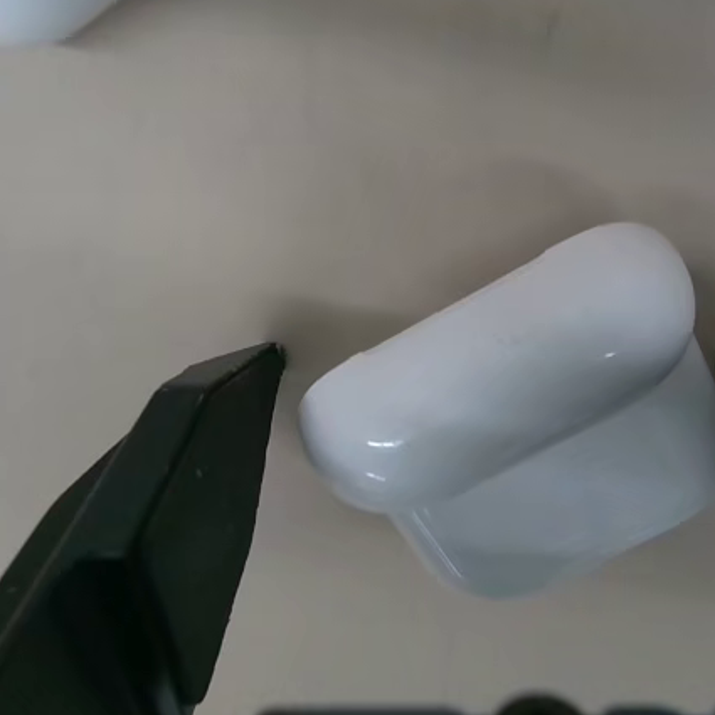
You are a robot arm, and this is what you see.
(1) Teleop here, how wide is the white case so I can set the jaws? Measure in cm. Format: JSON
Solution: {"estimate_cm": 4.7}
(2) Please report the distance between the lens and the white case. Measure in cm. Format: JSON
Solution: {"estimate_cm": 9.0}
